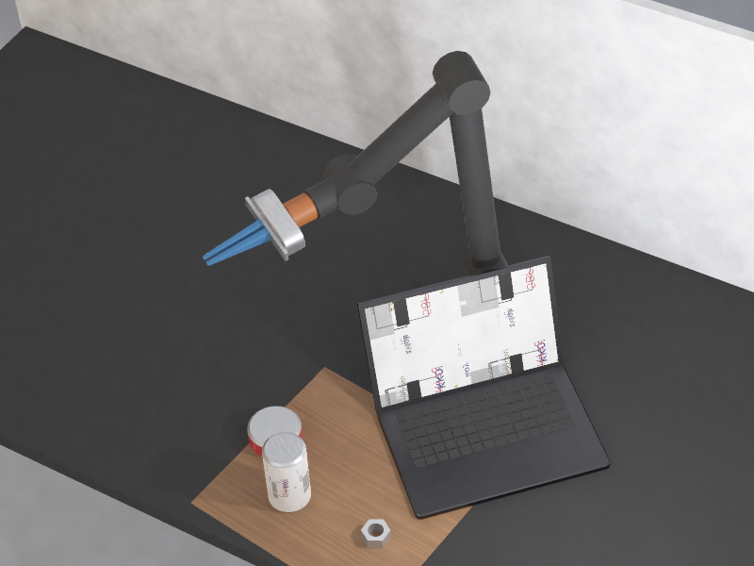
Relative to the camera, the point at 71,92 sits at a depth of 3.45 metres.
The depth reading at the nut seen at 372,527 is 2.73 metres.
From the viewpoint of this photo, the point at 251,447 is 2.85 metres away.
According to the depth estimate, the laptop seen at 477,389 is 2.90 metres from the camera.
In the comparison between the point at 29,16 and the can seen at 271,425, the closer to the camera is the can seen at 271,425.
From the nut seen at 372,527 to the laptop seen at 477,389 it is 0.31 metres.
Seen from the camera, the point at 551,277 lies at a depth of 2.86 metres.
